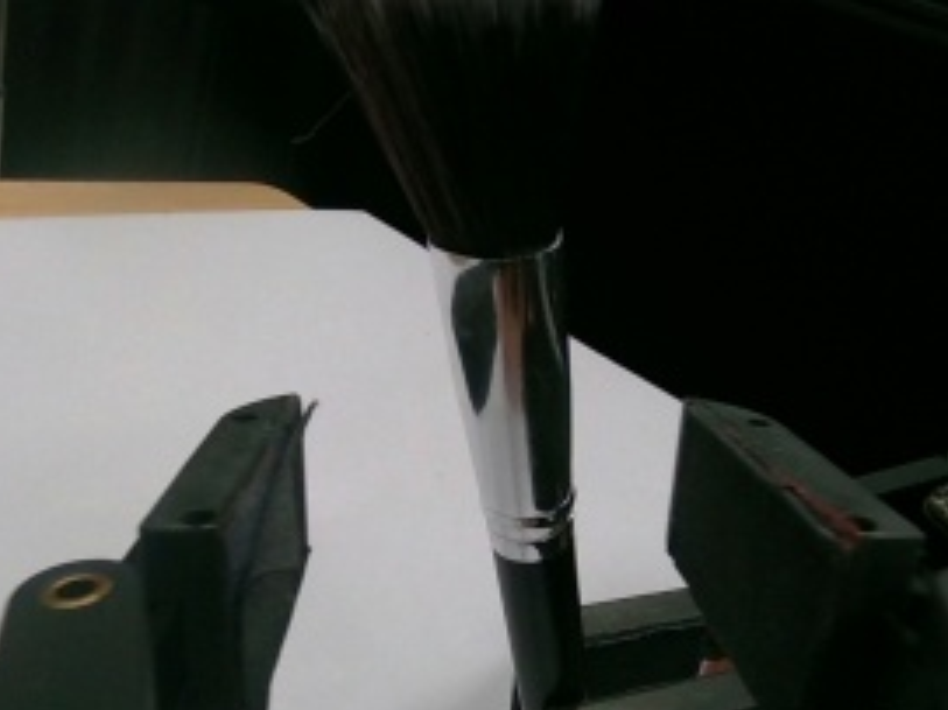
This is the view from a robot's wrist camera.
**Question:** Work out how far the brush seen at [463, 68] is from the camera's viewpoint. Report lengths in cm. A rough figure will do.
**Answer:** 7 centimetres.

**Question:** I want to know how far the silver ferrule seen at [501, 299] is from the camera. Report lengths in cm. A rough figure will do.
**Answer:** 8 centimetres.

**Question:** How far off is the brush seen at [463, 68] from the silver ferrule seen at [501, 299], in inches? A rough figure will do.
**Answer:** 1 inch.

